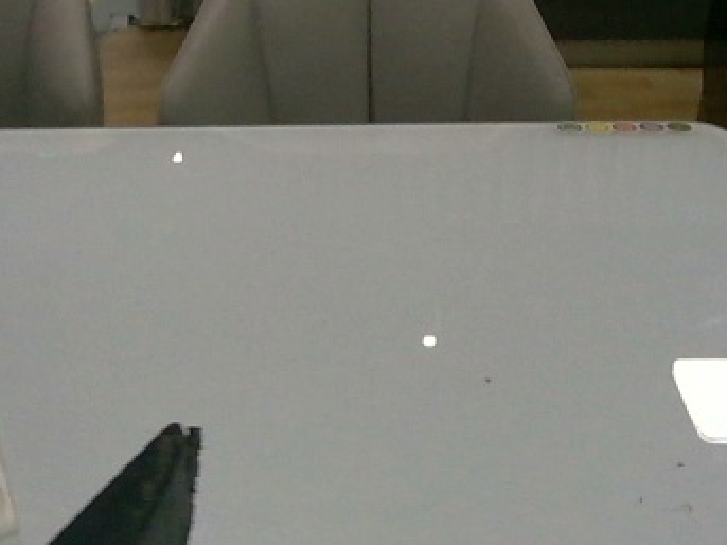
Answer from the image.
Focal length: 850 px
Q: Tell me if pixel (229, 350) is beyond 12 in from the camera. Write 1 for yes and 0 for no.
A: 1
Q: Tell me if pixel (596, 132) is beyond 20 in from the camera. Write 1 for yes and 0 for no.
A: 1
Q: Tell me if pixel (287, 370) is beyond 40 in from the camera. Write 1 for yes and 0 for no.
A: 0
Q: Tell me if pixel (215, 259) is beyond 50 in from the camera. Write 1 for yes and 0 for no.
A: 0
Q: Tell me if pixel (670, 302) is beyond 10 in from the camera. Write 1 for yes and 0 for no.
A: 1
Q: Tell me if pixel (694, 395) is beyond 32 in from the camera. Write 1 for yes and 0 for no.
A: 0
